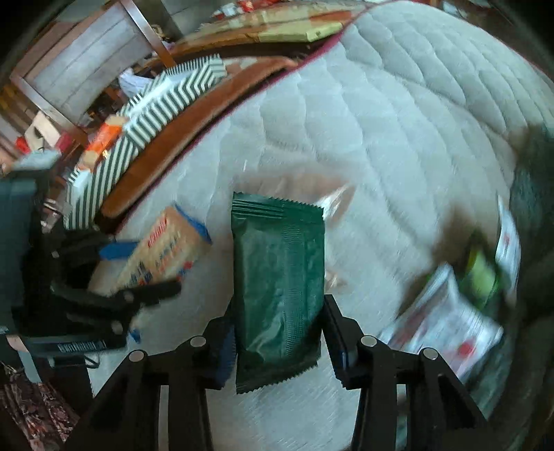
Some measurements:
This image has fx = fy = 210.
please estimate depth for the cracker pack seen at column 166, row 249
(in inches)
Around 6.1 in.
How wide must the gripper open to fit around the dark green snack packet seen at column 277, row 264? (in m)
Around 0.044 m.
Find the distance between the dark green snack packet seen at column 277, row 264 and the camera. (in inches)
Around 3.7 in.
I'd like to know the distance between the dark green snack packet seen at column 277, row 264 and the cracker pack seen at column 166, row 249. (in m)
Around 0.108 m.
